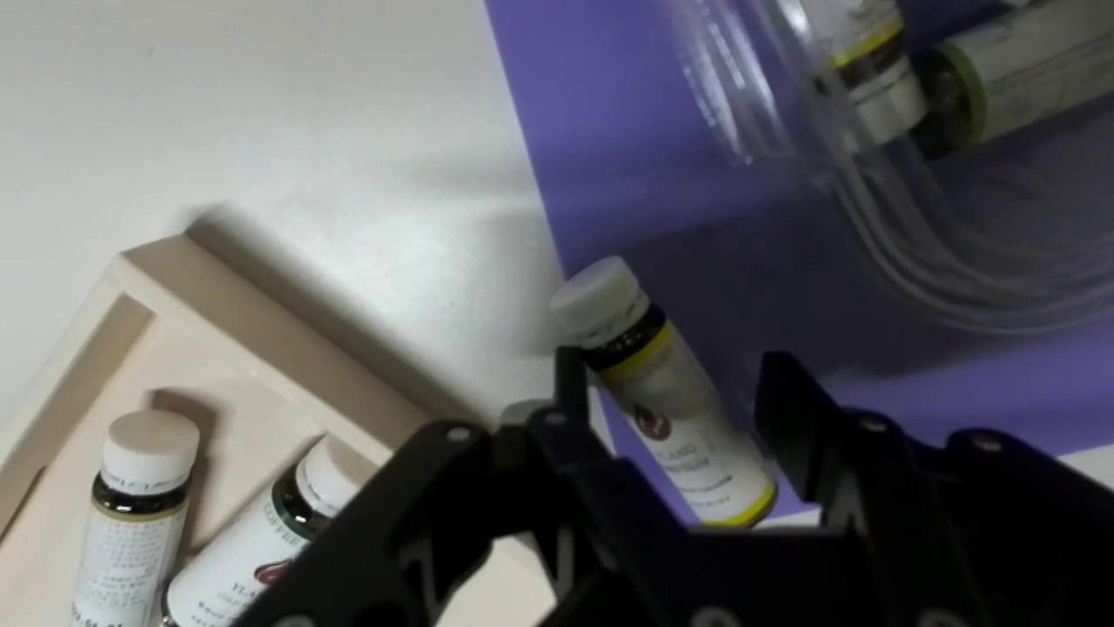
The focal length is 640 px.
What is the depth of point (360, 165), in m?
0.16
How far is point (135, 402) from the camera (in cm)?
18.4
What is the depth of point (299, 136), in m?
0.16
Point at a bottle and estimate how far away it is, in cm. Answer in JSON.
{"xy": [695, 435], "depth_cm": 16.0}
